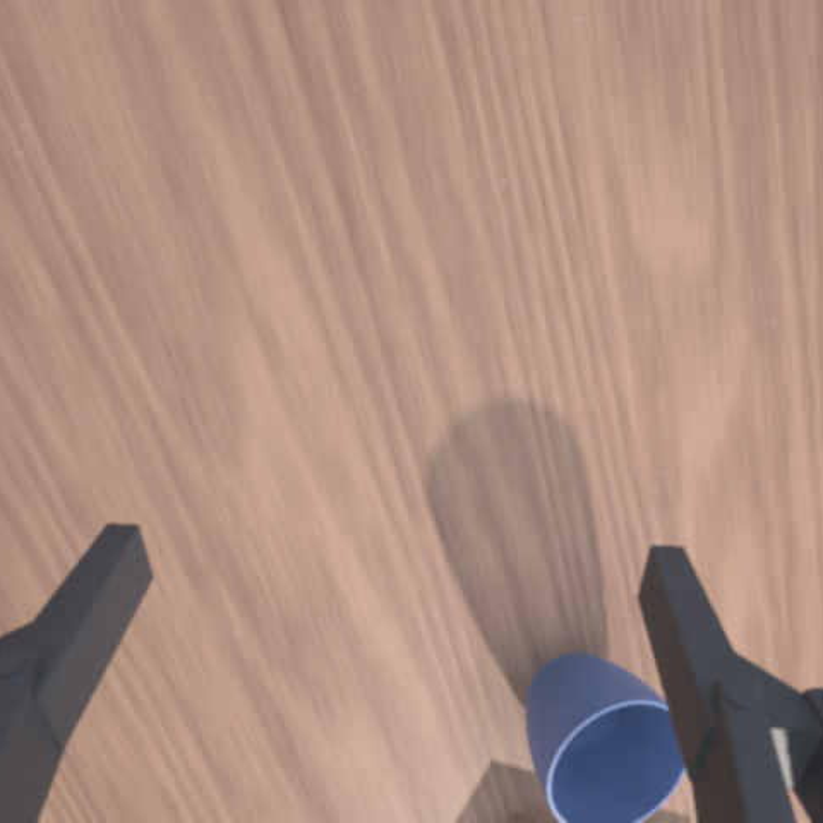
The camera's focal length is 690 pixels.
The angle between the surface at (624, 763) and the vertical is 11 degrees.
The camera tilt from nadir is 21 degrees.
